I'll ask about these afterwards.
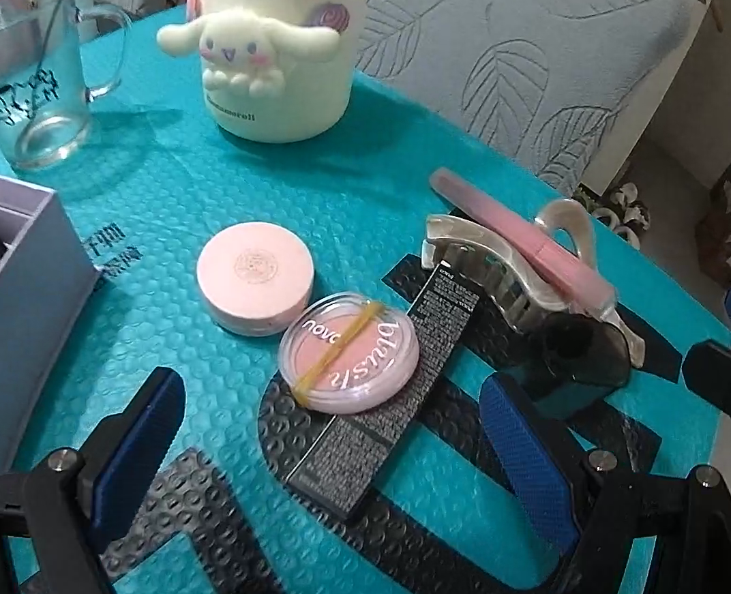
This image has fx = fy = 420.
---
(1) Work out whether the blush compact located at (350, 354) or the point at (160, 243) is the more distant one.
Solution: point at (160, 243)
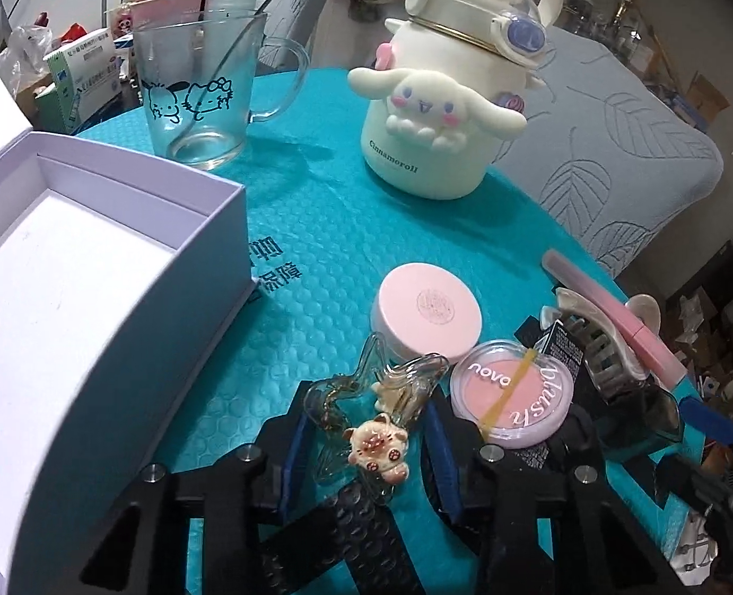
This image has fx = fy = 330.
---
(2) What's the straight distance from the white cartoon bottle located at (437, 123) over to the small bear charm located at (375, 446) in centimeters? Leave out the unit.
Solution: 15.5
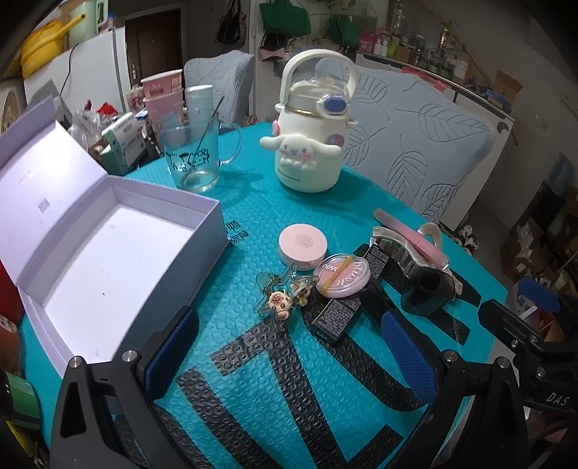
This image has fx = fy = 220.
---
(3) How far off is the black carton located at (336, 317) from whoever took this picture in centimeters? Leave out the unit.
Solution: 17.7
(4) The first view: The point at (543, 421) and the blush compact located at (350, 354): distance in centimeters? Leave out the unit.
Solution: 7.8
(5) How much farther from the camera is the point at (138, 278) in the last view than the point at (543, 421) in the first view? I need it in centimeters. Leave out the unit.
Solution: 11.0
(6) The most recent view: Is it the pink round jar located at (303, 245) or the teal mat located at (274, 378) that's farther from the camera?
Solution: pink round jar
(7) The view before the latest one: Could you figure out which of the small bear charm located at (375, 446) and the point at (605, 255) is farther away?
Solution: point at (605, 255)
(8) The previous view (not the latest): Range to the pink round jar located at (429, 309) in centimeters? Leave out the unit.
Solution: 14.0
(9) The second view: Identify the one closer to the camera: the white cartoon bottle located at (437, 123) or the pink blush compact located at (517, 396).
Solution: pink blush compact
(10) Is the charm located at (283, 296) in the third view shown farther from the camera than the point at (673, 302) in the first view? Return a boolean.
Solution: false
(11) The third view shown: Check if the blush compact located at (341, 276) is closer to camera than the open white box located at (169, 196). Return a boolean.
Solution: true
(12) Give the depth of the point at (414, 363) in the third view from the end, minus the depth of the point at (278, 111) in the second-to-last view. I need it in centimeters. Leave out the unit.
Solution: -5.1
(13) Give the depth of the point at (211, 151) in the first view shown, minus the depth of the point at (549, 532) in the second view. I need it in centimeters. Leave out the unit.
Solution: 12.9
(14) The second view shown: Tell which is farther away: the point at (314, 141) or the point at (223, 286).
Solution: point at (314, 141)
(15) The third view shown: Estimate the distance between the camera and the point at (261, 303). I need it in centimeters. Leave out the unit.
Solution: 20.2
